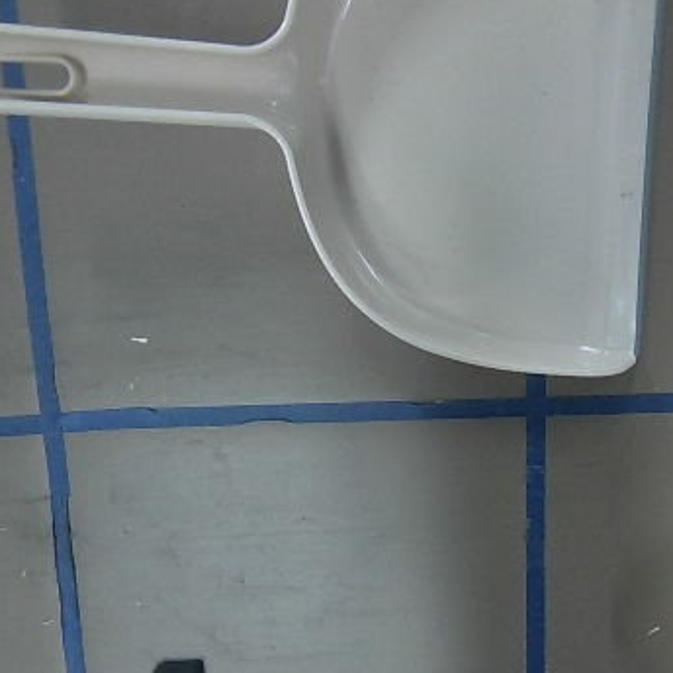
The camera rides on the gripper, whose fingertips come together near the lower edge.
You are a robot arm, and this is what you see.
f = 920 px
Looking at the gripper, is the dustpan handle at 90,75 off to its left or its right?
left
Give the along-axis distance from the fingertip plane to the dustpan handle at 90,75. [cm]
21.8
